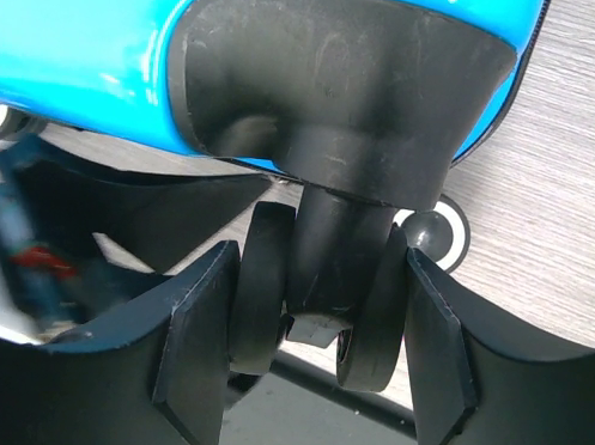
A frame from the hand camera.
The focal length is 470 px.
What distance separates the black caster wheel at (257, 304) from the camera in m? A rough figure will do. 0.12 metres
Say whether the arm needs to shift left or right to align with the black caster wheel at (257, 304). left
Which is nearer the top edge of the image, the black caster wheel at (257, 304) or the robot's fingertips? the robot's fingertips
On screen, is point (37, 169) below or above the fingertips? above
